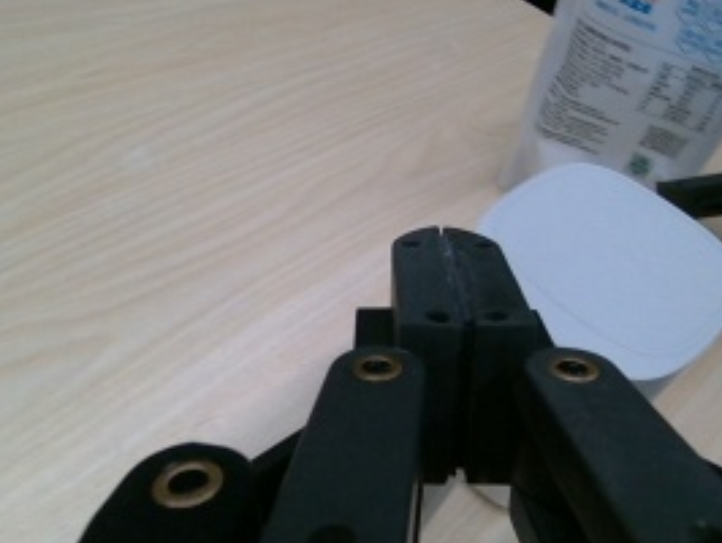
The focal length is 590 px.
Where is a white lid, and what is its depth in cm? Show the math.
Position in the image: (628, 272)
Edges: (504, 198), (709, 341)
Size in the image = sqrt((709 - 504)^2 + (341 - 198)^2) = 250 px
Actual size: about 7.3 cm
Distance from the camera = focal length * actual size / size in the image = 590 * 7.3 / 250 = 17.2 cm
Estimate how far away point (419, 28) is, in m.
0.51
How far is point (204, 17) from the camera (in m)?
0.45
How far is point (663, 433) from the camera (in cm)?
6.4
